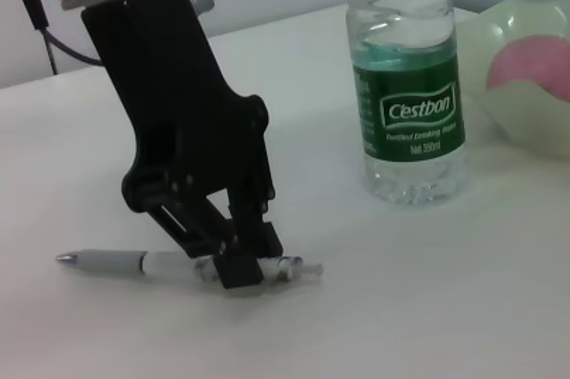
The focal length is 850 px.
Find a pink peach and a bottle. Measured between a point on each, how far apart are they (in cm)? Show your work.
Pink peach: pixel (539, 68), depth ≈ 53.0 cm
Bottle: pixel (407, 62), depth ≈ 45.1 cm
Gap across the image ≈ 8.4 cm
Depth gap = 53.0 − 45.1 = 7.9 cm
Distance = √(gap across the image² + depth gap²) = √(8.4² + 7.9²) = 11.5 cm
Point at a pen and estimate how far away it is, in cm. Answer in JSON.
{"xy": [165, 265], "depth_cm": 44.9}
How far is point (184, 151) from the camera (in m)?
0.36
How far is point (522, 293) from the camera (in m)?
0.39
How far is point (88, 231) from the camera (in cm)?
50.4
